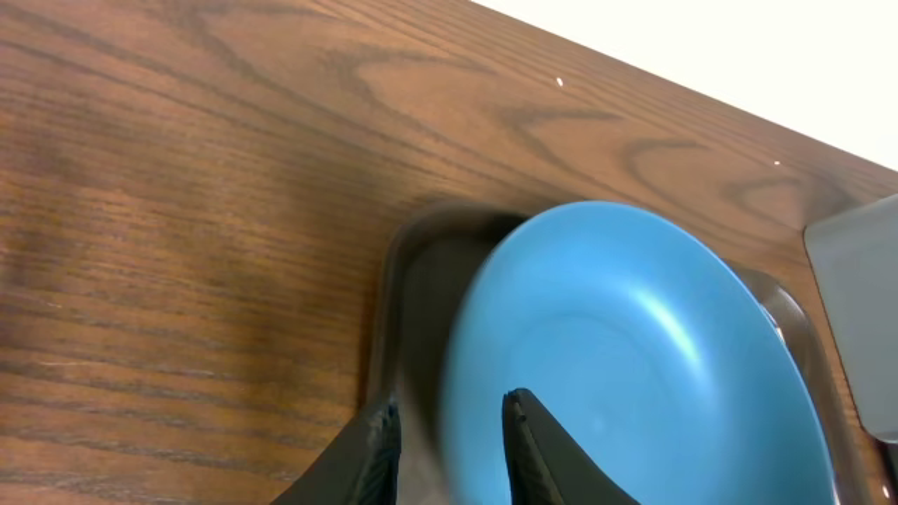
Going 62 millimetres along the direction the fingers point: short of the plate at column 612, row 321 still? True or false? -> True.
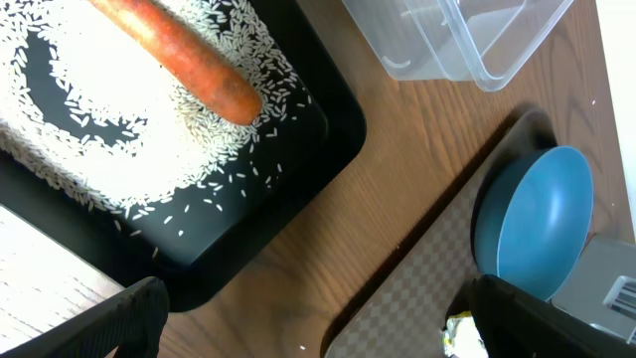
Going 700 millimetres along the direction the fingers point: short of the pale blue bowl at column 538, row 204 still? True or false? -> False.
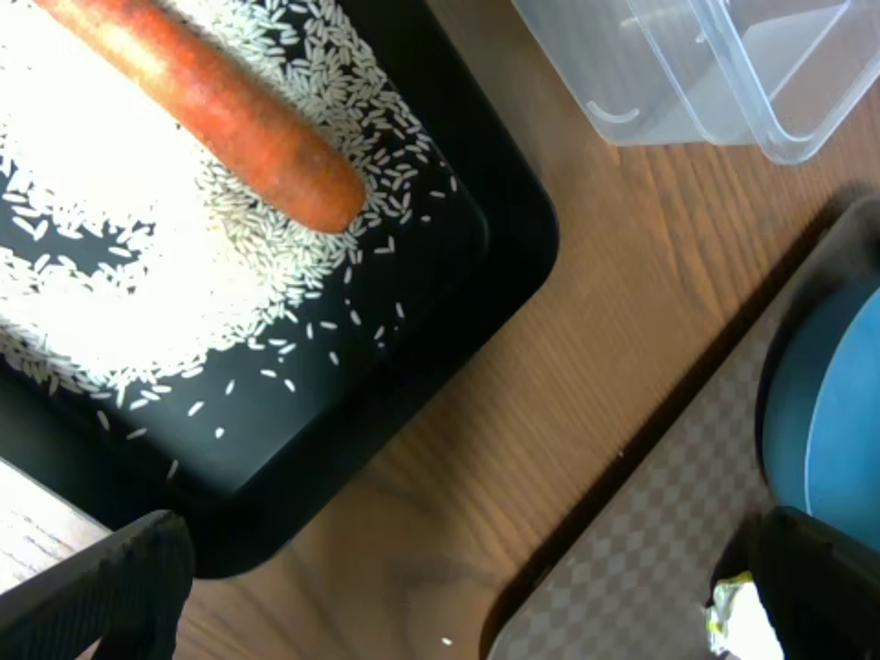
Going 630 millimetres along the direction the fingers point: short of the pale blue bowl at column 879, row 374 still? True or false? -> False.
